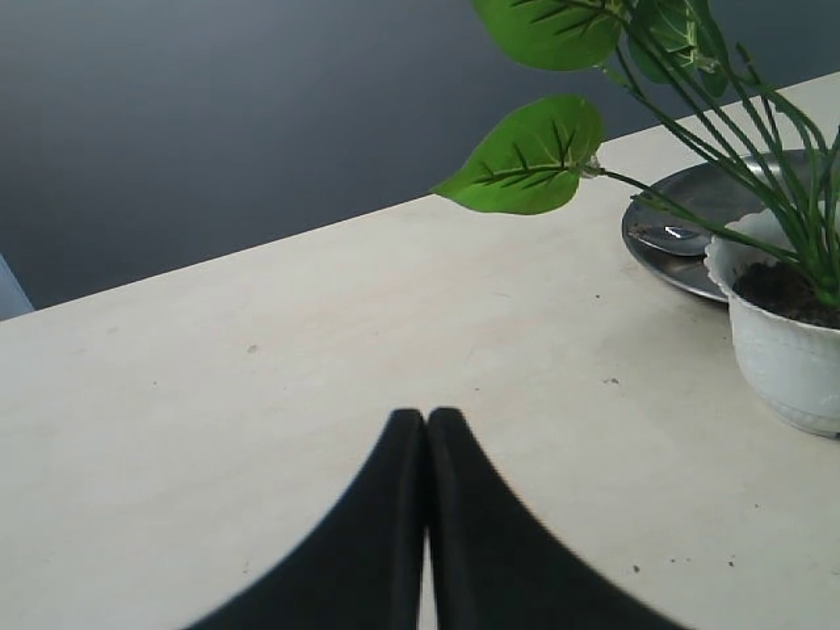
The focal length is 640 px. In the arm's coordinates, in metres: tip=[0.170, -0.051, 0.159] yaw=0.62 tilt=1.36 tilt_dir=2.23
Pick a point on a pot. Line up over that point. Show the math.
Pot: pixel (788, 353)
Where the gripper would land: below the picture
Error right in the picture: about 0.164 m
Error up in the picture: about 0.177 m
Picture right, in the arm's axes = (cos(yaw), sin(yaw)) = (cos(0.62), sin(0.62)) = (0.814, 0.581)
Picture up, in the arm's axes = (-sin(yaw), cos(yaw)) = (-0.581, 0.814)
Move = error right * picture right + error up * picture up = 0.164 * (0.814, 0.581) + 0.177 * (-0.581, 0.814) = (0.031, 0.239) m
New position = tip + move = (0.170, -0.051) + (0.031, 0.239) = (0.201, 0.188) m
Distance to move = sqrt(0.031^2 + 0.239^2) = 0.241 m
Lined up already (within 0.02 m)? 0.241 >= 0.02, so no
